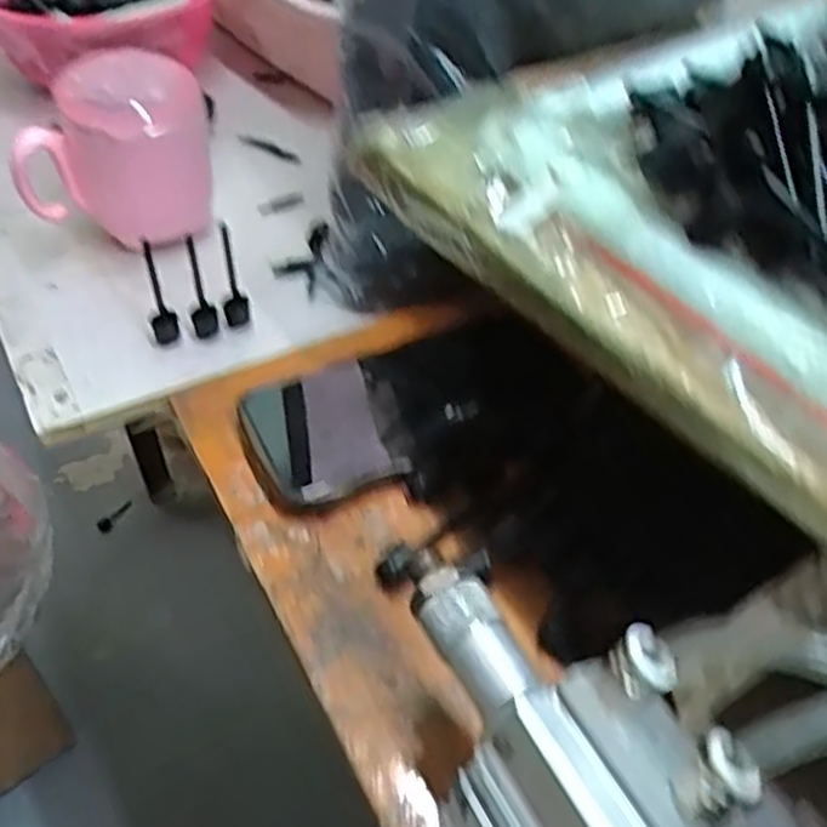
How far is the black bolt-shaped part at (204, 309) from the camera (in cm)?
45.9
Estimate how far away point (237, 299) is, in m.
0.46
